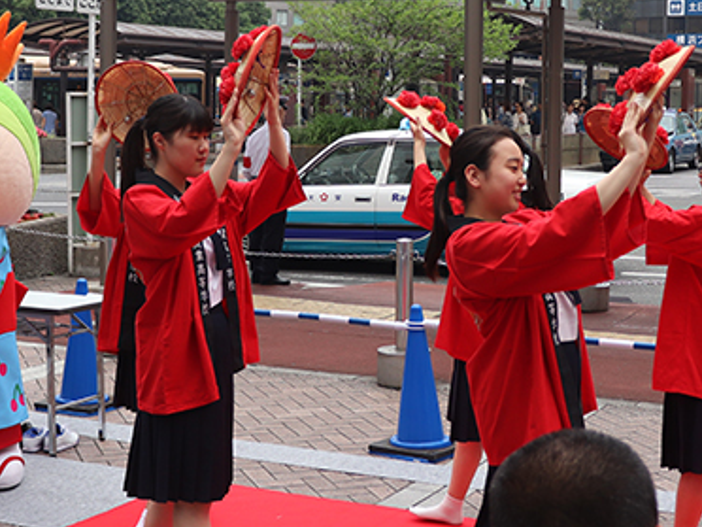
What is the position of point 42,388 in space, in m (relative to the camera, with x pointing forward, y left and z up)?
(8.40, 2.03, -0.82)

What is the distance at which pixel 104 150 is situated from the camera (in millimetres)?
4970

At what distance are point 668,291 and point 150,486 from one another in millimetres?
2155

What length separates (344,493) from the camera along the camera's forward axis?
20.0ft

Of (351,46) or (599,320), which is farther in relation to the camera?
(351,46)

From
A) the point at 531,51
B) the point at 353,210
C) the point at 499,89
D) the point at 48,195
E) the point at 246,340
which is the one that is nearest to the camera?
the point at 246,340

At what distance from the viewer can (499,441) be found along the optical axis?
3826 mm

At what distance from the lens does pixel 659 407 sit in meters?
7.85

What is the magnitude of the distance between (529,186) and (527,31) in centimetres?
1439

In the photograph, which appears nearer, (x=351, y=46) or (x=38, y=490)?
(x=38, y=490)

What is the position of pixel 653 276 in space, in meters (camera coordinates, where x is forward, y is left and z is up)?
(13.67, -3.37, -0.15)

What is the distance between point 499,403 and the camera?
3.82 meters

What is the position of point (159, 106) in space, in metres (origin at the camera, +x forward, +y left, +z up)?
(4.43, 0.67, 0.55)

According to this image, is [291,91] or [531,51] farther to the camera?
[291,91]

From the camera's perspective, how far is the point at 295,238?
13.7m

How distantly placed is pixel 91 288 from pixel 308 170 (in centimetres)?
282

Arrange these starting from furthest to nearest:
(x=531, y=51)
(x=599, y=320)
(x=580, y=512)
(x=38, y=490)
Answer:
(x=531, y=51), (x=599, y=320), (x=38, y=490), (x=580, y=512)

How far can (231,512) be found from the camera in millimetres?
5815

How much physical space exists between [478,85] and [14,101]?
3.93 m

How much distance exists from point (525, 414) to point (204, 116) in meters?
1.58

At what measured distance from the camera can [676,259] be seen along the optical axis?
4.81 m

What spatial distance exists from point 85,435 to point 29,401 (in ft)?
2.80

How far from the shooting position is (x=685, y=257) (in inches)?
186
